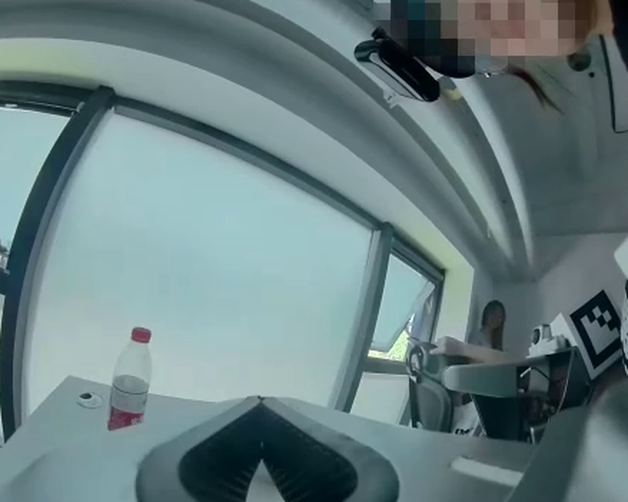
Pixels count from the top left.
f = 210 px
Prompt: does the red-capped bottle at (130, 379) sit further than 9 cm away from the lens
[A] No
[B] Yes
Response: [B]

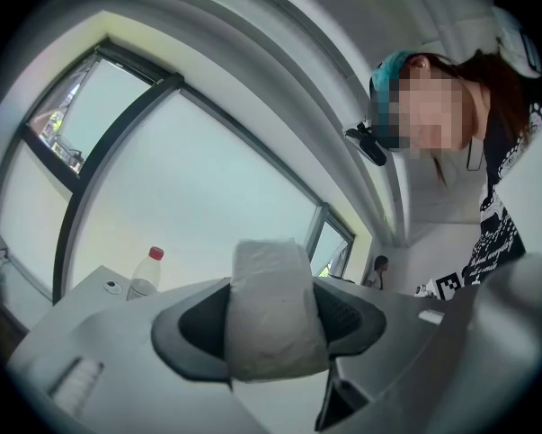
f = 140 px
Prompt: does the white packet at (274, 314) sit further than 20 cm away from the lens
[A] Yes
[B] No
Response: [B]

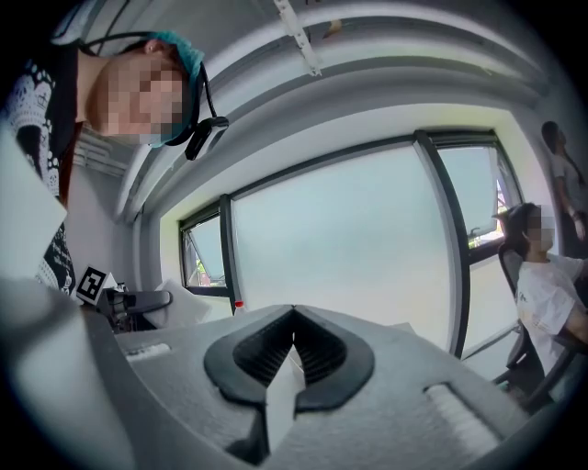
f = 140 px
Prompt: does the point at (414, 323) sit further than 160 cm away from the lens
[A] Yes
[B] No
Response: [B]

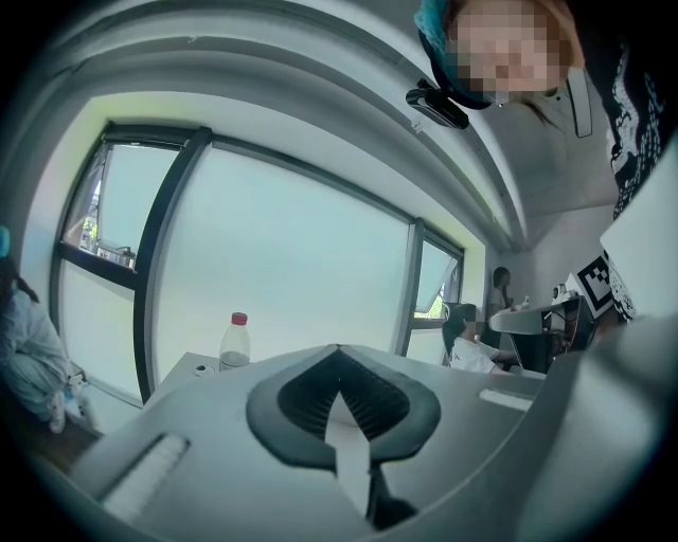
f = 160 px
Prompt: does the red cap at (239, 319) sit further than 14 cm away from the lens
[A] Yes
[B] No
Response: [A]

